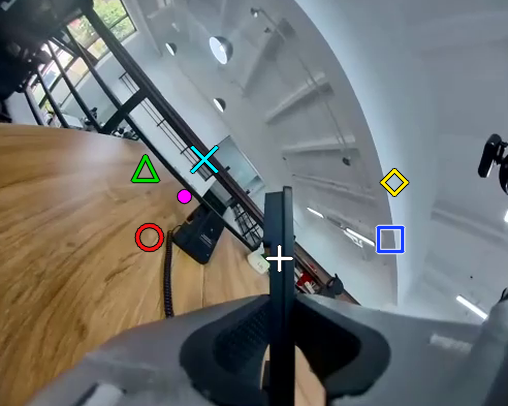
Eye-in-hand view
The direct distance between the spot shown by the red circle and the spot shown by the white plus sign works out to fourteen inches.
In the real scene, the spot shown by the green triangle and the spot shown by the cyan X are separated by fifteen inches, point to point.
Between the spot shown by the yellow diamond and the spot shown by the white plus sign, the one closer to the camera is the spot shown by the white plus sign.
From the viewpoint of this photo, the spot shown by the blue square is sixty-seven inches away.
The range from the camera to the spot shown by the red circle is thirteen inches.
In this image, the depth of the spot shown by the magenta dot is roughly thirty inches.
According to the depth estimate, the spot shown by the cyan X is thirty-six inches from the camera.
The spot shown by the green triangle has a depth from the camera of twenty-three inches.
